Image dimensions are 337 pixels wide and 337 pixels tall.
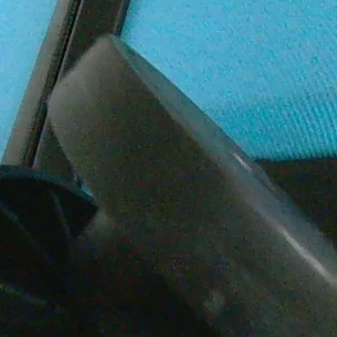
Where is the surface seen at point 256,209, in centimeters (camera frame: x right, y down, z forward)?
(1.0, 0.5, 5.9)

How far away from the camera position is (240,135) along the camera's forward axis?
0.381ft

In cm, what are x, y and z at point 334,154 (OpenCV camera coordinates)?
(3.6, -0.3, 10.5)

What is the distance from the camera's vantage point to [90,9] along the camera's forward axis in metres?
0.157

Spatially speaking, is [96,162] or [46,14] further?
[46,14]

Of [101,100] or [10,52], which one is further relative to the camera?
[10,52]

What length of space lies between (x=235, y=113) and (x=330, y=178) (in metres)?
0.027

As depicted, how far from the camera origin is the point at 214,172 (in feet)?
0.195

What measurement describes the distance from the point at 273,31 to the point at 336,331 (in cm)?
7.9

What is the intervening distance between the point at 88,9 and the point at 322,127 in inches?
3.50

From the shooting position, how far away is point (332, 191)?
0.104m

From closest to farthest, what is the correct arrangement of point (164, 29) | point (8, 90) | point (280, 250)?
point (280, 250) → point (164, 29) → point (8, 90)

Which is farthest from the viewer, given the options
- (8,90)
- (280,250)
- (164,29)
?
(8,90)

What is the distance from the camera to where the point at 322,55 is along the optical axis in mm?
107

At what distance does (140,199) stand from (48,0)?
14.8 cm

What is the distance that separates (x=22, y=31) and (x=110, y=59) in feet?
0.441

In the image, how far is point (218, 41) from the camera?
128 millimetres

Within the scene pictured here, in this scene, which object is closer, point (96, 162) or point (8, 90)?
point (96, 162)

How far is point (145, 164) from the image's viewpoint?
62mm

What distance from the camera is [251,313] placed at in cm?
5.9

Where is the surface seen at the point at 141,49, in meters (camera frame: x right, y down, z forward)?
(-0.008, -0.035, 0.144)

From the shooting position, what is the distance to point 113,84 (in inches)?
2.60

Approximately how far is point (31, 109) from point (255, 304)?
0.115 metres
